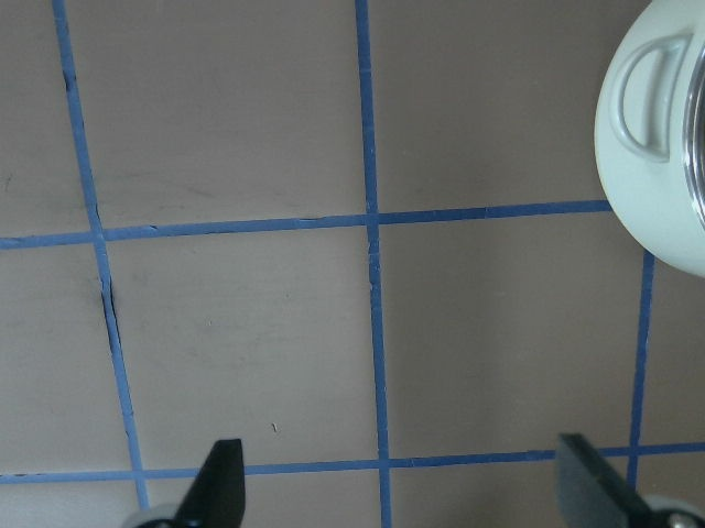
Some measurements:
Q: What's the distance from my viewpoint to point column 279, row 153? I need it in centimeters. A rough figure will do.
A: approximately 43 centimeters
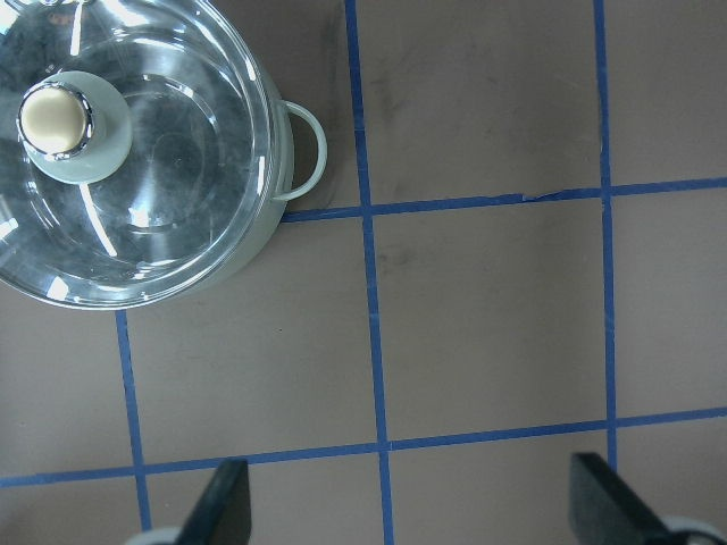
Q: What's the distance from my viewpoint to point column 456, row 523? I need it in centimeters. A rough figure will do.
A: approximately 54 centimeters
